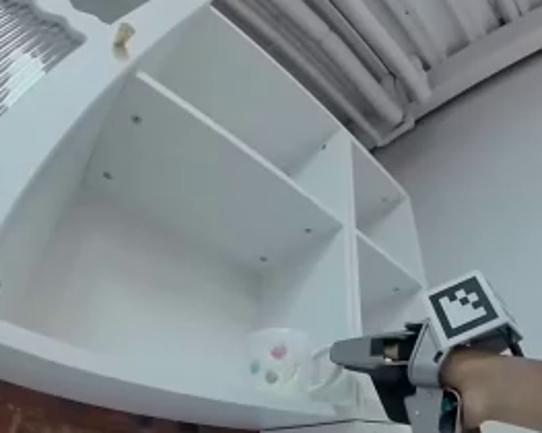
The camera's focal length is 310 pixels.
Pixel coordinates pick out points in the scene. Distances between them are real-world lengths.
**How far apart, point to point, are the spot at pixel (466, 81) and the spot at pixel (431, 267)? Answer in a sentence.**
That's roughly 102.4cm.

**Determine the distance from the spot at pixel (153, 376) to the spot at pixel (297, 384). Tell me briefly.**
About 17.1cm apart.

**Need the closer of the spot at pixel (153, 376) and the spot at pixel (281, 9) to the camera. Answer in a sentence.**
It looks like the spot at pixel (153, 376) is nearer.

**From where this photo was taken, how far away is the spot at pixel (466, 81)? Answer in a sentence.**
It's 137.7cm away.

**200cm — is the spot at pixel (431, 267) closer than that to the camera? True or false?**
True.

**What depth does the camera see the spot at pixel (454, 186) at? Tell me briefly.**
119.5cm.

